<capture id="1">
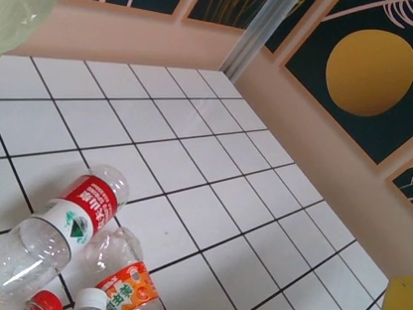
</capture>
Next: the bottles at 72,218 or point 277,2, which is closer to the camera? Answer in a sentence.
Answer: Of the bottles at 72,218 and point 277,2, the camera is closer to the bottles at 72,218.
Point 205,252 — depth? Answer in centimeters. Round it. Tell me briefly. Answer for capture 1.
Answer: The depth of point 205,252 is 55 cm.
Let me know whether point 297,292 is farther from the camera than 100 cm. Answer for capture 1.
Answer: Nope.
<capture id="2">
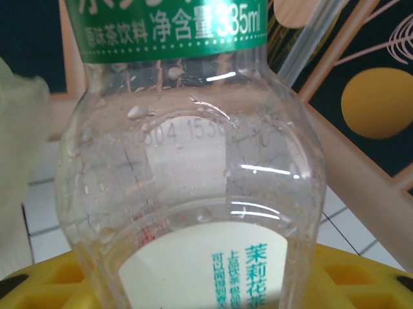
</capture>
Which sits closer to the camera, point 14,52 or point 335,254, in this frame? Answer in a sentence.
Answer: In the depth comparison of point 14,52 and point 335,254, the closer one is point 335,254.
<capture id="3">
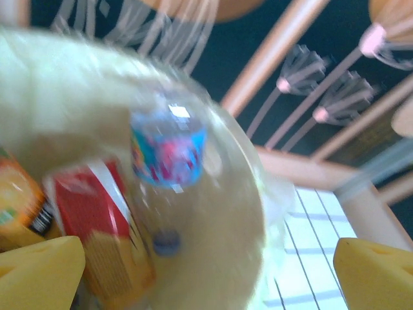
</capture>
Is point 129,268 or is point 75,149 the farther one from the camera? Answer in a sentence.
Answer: Between point 75,149 and point 129,268, the one that lies farther from the camera is point 75,149.
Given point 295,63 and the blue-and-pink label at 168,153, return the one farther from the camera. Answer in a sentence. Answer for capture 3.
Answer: Between point 295,63 and the blue-and-pink label at 168,153, the one lying at greater depth is point 295,63.
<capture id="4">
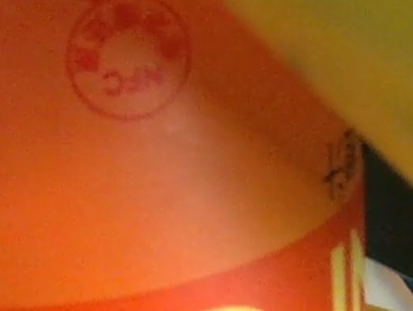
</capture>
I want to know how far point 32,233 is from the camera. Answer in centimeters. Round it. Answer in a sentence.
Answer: In this image, the depth of point 32,233 is roughly 5 cm.
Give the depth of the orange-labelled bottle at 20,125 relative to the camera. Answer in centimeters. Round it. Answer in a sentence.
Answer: The scene depth at the orange-labelled bottle at 20,125 is 5 cm.
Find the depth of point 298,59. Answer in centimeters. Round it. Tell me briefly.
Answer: Looking through the camera, point 298,59 is about 6 cm away.
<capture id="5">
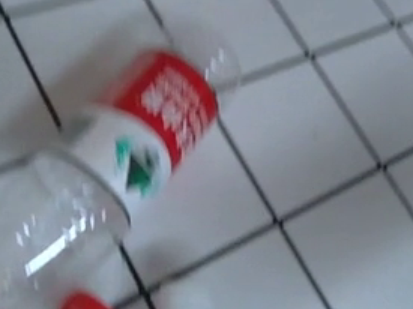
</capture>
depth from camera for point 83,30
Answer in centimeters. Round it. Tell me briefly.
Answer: Point 83,30 lies at roughly 40 cm from the camera.
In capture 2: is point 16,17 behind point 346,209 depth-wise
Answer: Nope.
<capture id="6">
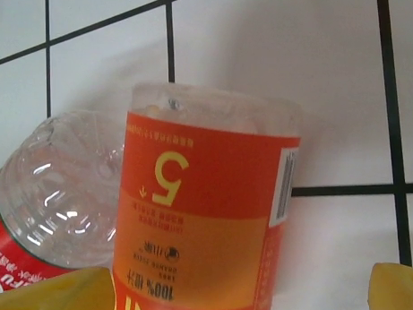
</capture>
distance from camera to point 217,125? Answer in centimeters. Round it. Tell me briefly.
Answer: The scene depth at point 217,125 is 9 cm.
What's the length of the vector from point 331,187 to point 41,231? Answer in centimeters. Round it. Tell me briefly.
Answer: As the crow flies, point 331,187 to point 41,231 is 11 cm.
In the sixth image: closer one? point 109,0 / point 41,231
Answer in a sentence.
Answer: The nearer to the camera, of point 109,0 and point 41,231, is point 41,231.
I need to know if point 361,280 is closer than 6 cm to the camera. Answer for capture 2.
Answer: Nope.
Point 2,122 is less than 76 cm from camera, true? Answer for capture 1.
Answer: Yep.
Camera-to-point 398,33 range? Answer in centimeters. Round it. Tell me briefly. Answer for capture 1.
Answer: Along the camera's viewing axis, point 398,33 is 78 cm out.
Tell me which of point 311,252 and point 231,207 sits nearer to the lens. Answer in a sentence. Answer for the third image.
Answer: Comparing point 311,252 with point 231,207, the nearer to the camera is point 231,207.
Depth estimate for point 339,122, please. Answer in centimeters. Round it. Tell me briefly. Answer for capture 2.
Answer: The scene depth at point 339,122 is 72 cm.
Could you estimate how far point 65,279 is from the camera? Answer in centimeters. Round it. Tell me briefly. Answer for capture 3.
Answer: Point 65,279 appears at a camera distance of 8 cm.
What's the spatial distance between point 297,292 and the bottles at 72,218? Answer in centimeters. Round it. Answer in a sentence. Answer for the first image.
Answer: A string stretched from point 297,292 to the bottles at 72,218 would measure 38 cm.
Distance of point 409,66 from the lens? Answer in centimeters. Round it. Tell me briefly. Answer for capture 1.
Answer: Point 409,66 is at a depth of 78 cm.
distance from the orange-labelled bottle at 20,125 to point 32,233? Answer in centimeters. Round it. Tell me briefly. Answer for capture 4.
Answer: Straight-line distance, the orange-labelled bottle at 20,125 to point 32,233: 1 cm.
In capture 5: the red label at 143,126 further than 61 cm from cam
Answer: Nope.
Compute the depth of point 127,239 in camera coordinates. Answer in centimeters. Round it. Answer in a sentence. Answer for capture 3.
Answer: From the look of it, point 127,239 is 23 cm from the camera.
